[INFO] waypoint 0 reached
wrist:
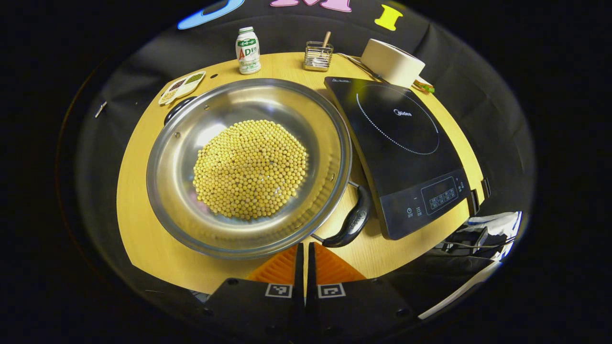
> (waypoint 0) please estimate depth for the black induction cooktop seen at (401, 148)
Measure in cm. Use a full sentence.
The black induction cooktop seen at (401, 148) lies at roughly 20 cm from the camera.
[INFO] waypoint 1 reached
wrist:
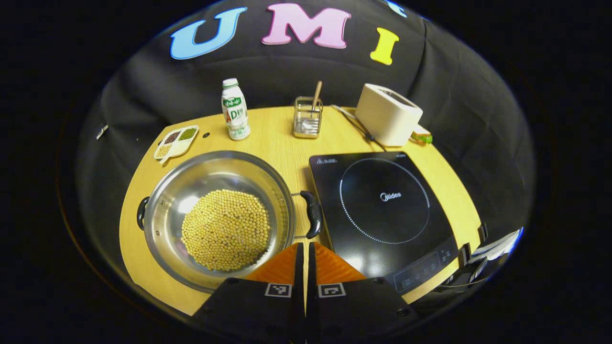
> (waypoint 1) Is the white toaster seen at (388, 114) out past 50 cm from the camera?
no
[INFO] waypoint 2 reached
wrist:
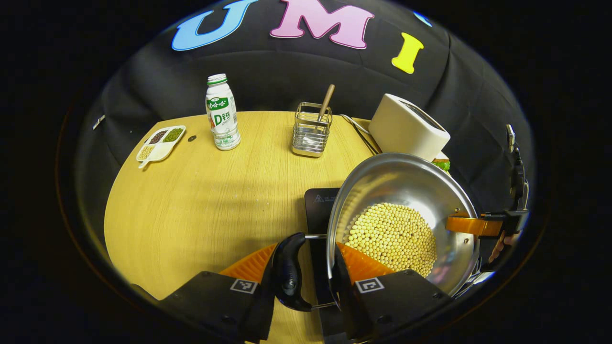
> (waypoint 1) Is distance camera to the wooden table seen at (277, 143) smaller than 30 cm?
no
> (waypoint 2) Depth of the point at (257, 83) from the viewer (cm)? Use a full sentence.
In camera coordinates, the point at (257, 83) has a depth of 45 cm.
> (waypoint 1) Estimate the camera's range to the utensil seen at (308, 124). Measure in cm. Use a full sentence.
Relative to the camera, the utensil seen at (308, 124) sits at a depth of 41 cm.
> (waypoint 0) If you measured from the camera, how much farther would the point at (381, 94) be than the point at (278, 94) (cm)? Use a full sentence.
The depth gap between the point at (278, 94) and the farther point at (381, 94) is 5 cm.
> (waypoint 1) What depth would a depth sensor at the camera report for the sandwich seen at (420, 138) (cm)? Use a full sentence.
The z-distance from the camera to the sandwich seen at (420, 138) is 42 cm.
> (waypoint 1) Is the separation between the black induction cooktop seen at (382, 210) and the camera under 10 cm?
no
